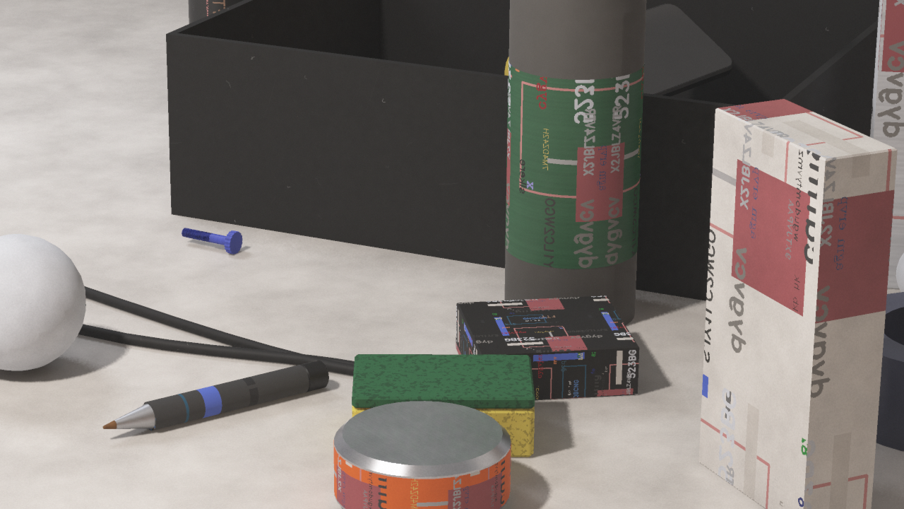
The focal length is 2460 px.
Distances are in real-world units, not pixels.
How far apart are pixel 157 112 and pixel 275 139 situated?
29.5 cm

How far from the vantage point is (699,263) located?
144.4 centimetres

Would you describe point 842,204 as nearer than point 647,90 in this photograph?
Yes

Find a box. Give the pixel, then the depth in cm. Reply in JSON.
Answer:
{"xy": [795, 306], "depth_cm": 113.1}

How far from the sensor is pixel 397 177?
1.512 metres

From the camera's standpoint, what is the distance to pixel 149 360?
1353mm

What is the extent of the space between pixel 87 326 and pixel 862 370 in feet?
1.525

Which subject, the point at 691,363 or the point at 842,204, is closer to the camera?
the point at 842,204

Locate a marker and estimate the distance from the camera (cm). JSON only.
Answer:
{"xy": [224, 397], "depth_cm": 127.6}

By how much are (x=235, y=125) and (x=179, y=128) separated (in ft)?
0.138

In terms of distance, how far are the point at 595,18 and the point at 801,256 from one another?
0.262 metres

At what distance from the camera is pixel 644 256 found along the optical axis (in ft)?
4.782

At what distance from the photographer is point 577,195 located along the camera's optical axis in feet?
4.484

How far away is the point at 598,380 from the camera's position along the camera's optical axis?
1306mm

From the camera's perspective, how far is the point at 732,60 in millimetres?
1713

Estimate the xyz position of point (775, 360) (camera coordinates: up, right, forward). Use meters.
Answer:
(-0.050, 0.152, 1.154)

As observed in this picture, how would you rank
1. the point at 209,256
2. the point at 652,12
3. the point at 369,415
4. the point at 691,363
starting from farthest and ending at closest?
1. the point at 652,12
2. the point at 209,256
3. the point at 691,363
4. the point at 369,415

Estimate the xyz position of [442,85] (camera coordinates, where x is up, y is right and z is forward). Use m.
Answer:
(0.101, -0.006, 1.479)

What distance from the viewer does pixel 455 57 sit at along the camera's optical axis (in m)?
1.803
